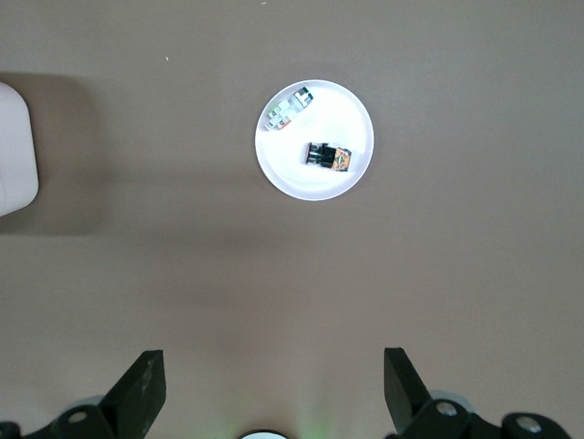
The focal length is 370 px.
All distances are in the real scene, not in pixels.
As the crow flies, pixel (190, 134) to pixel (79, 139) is 18 centimeters.
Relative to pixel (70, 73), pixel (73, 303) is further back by 9 centimeters.
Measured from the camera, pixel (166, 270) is 65 centimeters away.
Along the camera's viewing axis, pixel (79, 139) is 60 centimeters out.
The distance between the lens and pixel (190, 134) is 60 centimeters.
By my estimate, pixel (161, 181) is 61 centimeters from the camera.
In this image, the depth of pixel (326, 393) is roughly 71 centimeters.
